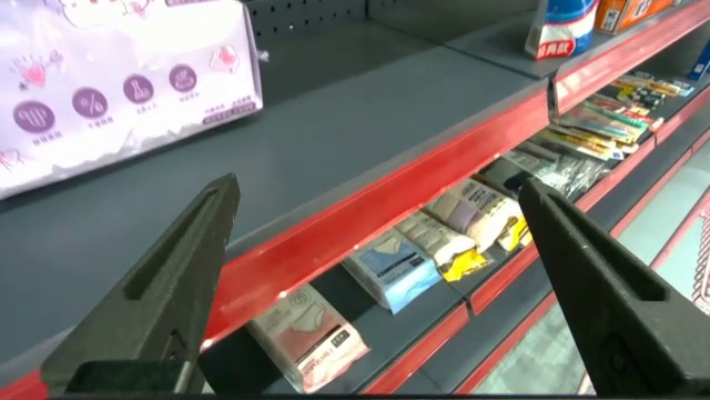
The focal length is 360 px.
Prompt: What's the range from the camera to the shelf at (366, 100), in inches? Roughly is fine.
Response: 14

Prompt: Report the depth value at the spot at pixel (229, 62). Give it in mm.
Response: 281

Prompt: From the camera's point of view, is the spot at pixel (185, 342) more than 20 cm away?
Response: no

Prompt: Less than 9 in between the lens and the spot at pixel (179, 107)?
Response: no

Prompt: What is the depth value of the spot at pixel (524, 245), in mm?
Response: 763

